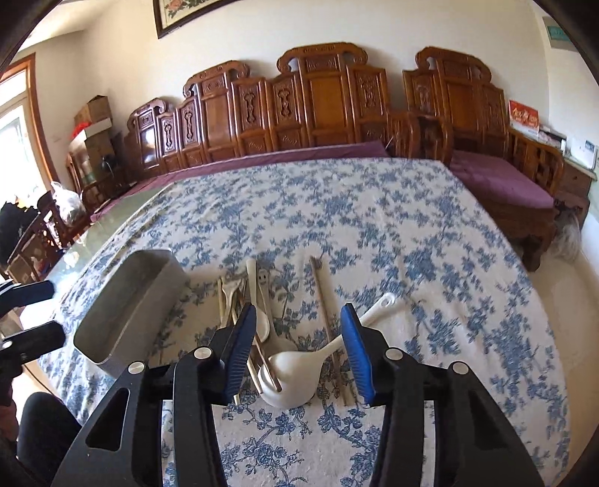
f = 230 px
Which has the lower depth value, the white spoon at (299,368) or the surface at (327,184)?
the white spoon at (299,368)
Range to the surface at (153,218)? No need to be exact.
55 centimetres
The surface at (327,184) from the white spoon at (299,368), distance? No need to be exact.
43 centimetres
Depth order question: does the surface at (449,211) come after the surface at (314,151) going away from the camera? Return a boolean.
false
